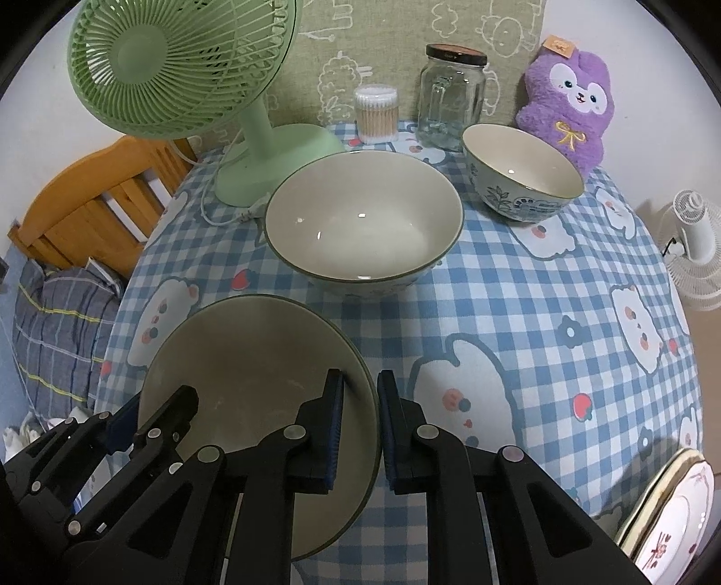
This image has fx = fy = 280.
> Measure the spot at column 326, row 227 to the spot at column 431, row 421, straight line.
(A) 15.5 centimetres (B) 31.3 centimetres (C) 63.2 centimetres
A
> What's the camera depth reading for the spot at column 431, row 421?
(A) 27.7 centimetres (B) 16.4 centimetres
B
> Quick one: the spot at column 326, row 227 or the spot at column 344, row 359, which is farther out from the camera?
(A) the spot at column 326, row 227 (B) the spot at column 344, row 359
A
> Which is the more distant of the spot at column 146, row 196 and the spot at column 490, row 159?
(A) the spot at column 490, row 159 (B) the spot at column 146, row 196
B
> From the camera, how far is the spot at column 523, row 276?
(A) 20.9 centimetres (B) 44.1 centimetres (C) 195.4 centimetres (D) 92.8 centimetres
A
> what is distance of the spot at column 380, row 342 to the camera
(A) 36.5 centimetres (B) 19.3 centimetres
B
